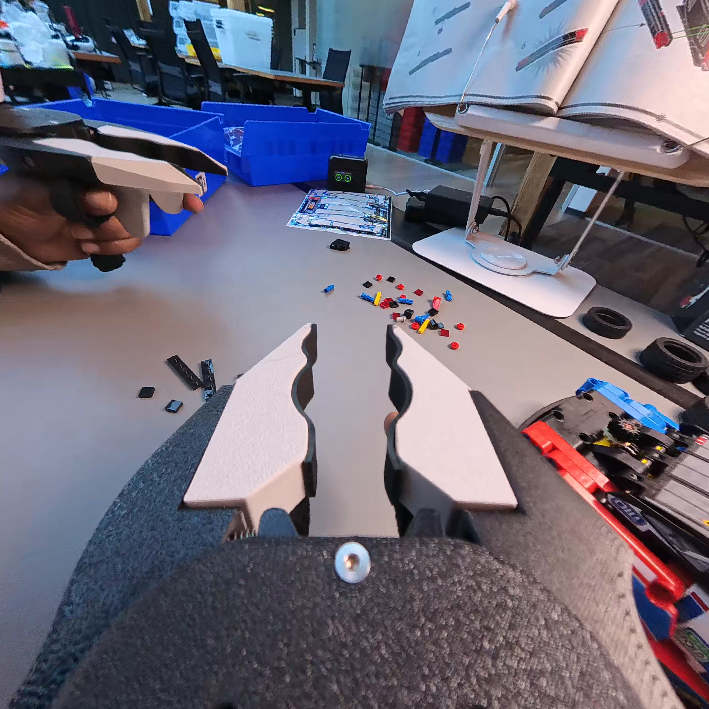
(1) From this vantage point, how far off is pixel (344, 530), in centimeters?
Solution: Approximately 16.3 cm
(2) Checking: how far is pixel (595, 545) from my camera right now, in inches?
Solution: Approximately 2.2 in
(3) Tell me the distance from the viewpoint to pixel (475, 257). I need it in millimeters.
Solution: Approximately 421 mm
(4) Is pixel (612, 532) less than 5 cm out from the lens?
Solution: Nope
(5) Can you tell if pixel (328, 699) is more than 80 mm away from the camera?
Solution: Nope
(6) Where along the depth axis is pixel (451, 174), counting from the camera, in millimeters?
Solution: Approximately 3899 mm
